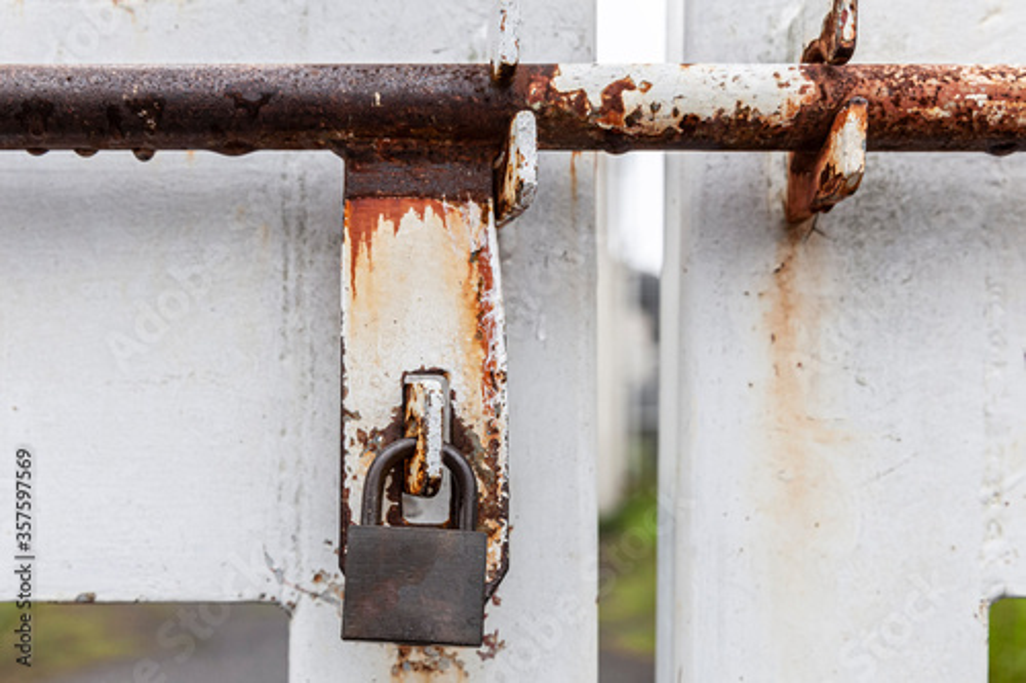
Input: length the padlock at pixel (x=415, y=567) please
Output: About 0.070 m
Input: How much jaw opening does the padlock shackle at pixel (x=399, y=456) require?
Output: About 0.040 m
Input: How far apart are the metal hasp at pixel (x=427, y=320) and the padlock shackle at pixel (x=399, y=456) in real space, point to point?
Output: About 0.053 m
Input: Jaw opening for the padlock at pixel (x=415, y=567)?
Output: About 0.047 m
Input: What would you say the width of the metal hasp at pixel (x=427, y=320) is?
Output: About 0.058 m
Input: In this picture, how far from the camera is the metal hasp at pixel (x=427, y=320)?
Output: About 0.408 m
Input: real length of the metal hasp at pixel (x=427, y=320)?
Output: About 0.173 m
